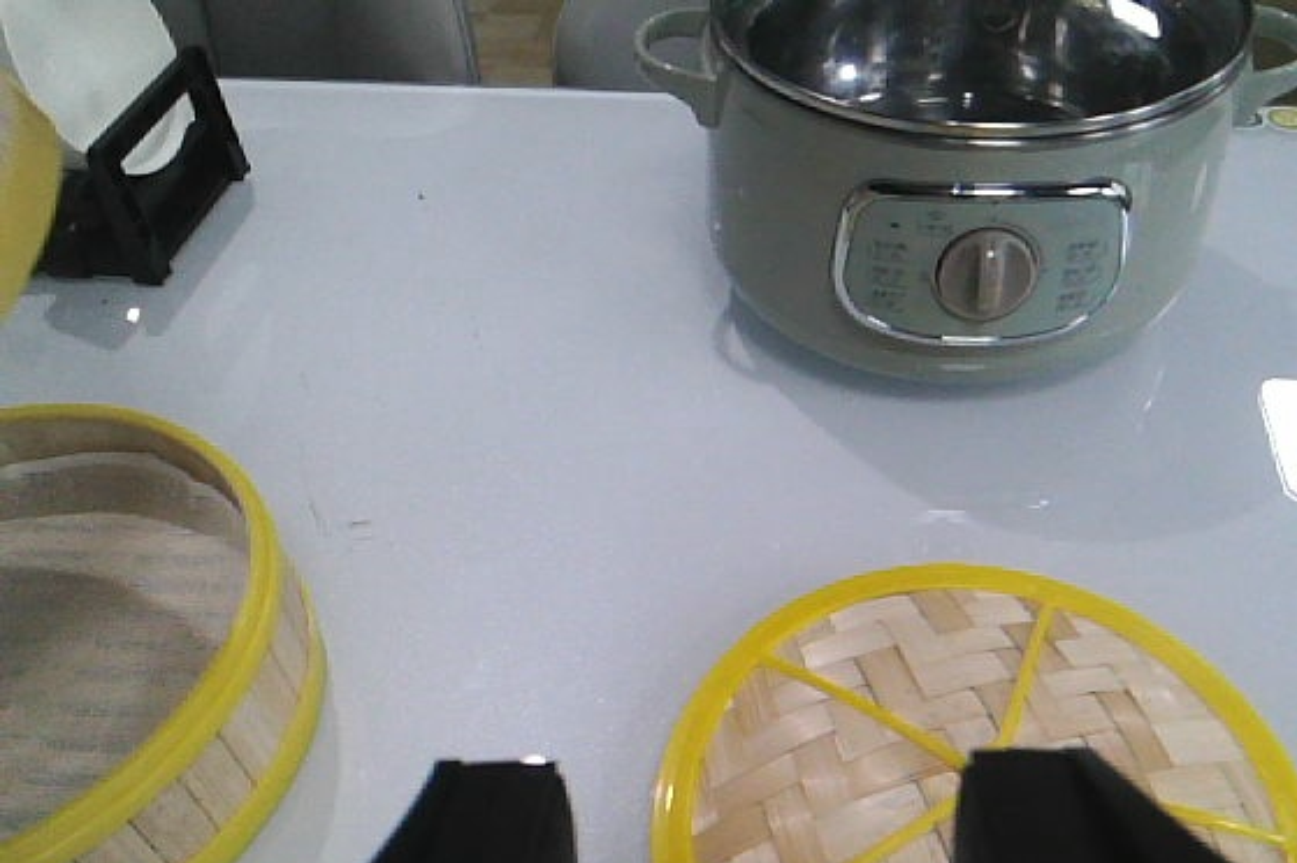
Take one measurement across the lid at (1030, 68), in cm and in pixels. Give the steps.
Actual size ≈ 19.9 cm
Edge pixels: (743, 68), (1237, 68)
Size in the image = 1237 − 743 = 494 px
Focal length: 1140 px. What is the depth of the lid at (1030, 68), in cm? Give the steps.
Depth = focal length × actual size ÷ size in the image = 1140 × 19.9 ÷ 494 = 45.9 cm
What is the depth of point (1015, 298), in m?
0.475
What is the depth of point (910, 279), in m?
0.477
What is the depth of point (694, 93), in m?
0.518
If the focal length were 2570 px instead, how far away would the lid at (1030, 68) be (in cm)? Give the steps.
Depth = focal length × actual size ÷ size in the image = 2570 × 19.9 ÷ 494 = 103.5 cm
